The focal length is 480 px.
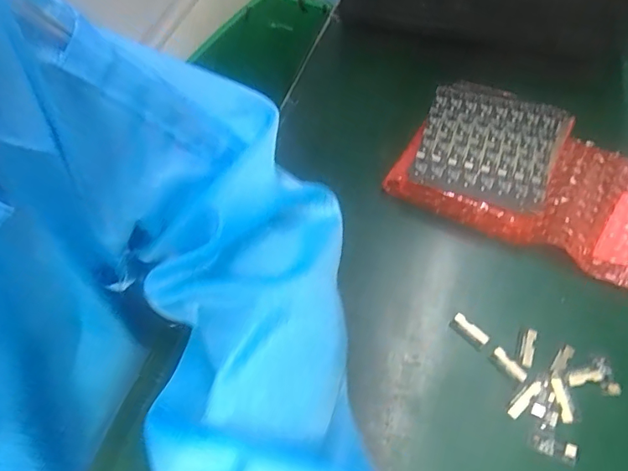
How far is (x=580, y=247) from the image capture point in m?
0.34

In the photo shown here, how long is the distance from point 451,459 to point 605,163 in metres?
0.26

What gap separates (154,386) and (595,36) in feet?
1.37

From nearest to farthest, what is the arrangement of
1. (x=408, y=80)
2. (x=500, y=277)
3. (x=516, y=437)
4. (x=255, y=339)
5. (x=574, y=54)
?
(x=255, y=339) < (x=516, y=437) < (x=500, y=277) < (x=574, y=54) < (x=408, y=80)

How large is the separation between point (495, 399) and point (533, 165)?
0.17 m

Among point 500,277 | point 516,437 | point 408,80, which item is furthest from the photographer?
point 408,80

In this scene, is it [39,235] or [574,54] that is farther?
[574,54]

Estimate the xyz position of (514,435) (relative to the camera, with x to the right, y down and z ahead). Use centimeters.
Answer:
(11.6, 11.6, 28.0)

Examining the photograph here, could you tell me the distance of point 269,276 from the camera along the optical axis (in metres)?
0.25

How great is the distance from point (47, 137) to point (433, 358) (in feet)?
0.81

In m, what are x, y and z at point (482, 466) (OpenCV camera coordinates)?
(0.094, 0.129, 0.271)

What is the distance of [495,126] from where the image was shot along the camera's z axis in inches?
14.93

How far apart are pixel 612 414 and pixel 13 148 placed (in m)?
0.34

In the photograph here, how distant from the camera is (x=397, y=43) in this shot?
44.0 centimetres

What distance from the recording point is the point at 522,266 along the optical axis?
338 mm

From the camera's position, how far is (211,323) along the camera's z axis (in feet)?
0.90

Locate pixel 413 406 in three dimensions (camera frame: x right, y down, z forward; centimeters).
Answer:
(6.0, 10.3, 29.2)

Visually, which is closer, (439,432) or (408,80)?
(439,432)

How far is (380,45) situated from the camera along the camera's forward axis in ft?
1.46

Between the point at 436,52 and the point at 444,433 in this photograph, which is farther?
the point at 436,52

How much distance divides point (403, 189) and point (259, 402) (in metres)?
0.20

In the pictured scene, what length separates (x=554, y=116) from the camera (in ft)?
1.24

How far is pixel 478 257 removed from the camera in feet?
1.13
